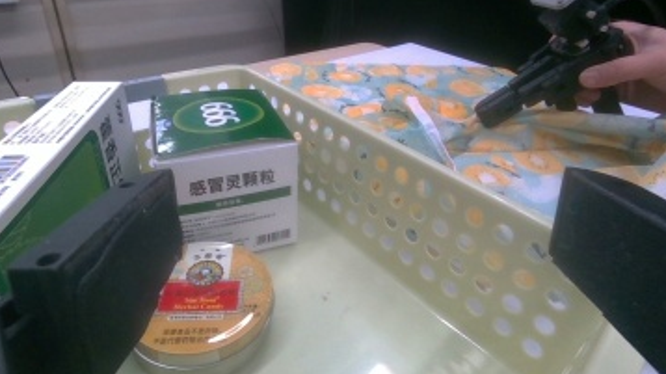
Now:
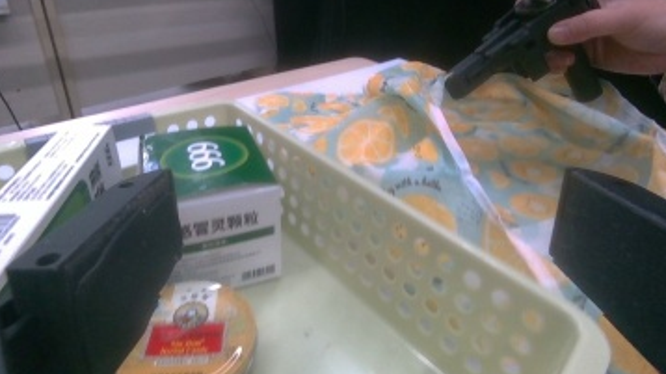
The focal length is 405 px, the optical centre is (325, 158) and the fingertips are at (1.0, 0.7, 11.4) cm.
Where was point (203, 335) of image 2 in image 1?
[218, 292]
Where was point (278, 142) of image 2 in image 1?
[293, 105]
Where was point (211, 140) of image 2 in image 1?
[224, 100]
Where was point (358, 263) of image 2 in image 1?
[378, 226]
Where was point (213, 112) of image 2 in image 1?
[225, 78]
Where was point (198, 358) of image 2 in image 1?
[213, 314]
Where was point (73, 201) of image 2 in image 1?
[83, 150]
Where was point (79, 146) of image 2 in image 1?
[89, 98]
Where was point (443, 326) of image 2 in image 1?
[469, 288]
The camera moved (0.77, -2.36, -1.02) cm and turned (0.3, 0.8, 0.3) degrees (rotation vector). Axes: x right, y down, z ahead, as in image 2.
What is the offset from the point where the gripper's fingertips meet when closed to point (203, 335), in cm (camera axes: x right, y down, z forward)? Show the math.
In image 1: (218, 292)
Lens distortion: small
Corrected for the turn = (218, 292) rotated by (-0.3, -0.8, -0.3) degrees = (212, 295)
Shift in y = 295 − 335 = -40 px
Pixels from centre = 295 − 158 = 137 px
Depth = (focal length × move down − pixels from centre × move ahead) / shift = (405 × (-2.36) − 137 × (-1.02)) / (-40) = (-955.8 − (-139.74)) / (-40) = -816.06 / (-40) = 20.4 cm
Right of the camera = (x − centre x) × depth / focal length = (203 − 325) × 20.4 / 405 = -6.1 cm
Down from the camera = (y − centre y) × depth / focal length = (335 − 158) × 20.4 / 405 = 8.9 cm
Offset = (right, down, depth) − fingertips = (-6.1, 8.9, 20.4) − (1.0, 0.7, 11.4) = (-7.1, 8.2, 9.0) cm
Between the fingers? no
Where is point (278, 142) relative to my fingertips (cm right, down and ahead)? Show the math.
In image 1: (293, 105)
Lens distortion: small
Corrected for the turn = (293, 105) rotated by (-0.3, -0.8, -0.3) degrees = (287, 107)
Shift in y = 107 − 142 = -35 px
Pixels from centre = 107 − 158 = -51 px
Depth = (focal length × move down − pixels from centre × move ahead) / shift = (405 × (-2.36) − (-51) × (-1.02)) / (-35) = (-955.8 − 52.02) / (-35) = -1007.82 / (-35) = 28.8 cm
Right of the camera = (x − centre x) × depth / focal length = (278 − 325) × 28.8 / 405 = -3.3 cm
Down from the camera = (y − centre y) × depth / focal length = (142 − 158) × 28.8 / 405 = -1.1 cm
Offset = (right, down, depth) − fingertips = (-3.3, -1.1, 28.8) − (1.0, 0.7, 11.4) = (-4.3, -1.8, 17.4) cm
Between the fingers? no
